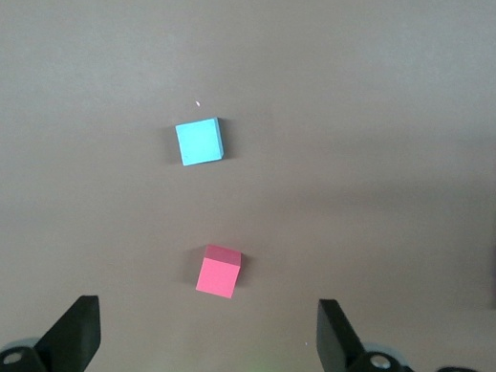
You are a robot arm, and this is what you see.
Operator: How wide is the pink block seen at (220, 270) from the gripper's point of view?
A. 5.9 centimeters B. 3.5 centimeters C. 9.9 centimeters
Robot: A. 5.9 centimeters
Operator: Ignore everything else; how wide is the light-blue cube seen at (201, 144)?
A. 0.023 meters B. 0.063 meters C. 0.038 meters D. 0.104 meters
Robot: B. 0.063 meters
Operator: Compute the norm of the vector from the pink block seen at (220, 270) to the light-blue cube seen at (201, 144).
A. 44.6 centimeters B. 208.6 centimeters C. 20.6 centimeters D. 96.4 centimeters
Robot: C. 20.6 centimeters
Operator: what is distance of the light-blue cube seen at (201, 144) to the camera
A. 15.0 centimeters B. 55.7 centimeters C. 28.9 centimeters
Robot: B. 55.7 centimeters
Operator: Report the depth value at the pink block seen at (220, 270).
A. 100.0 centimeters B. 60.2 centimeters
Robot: B. 60.2 centimeters
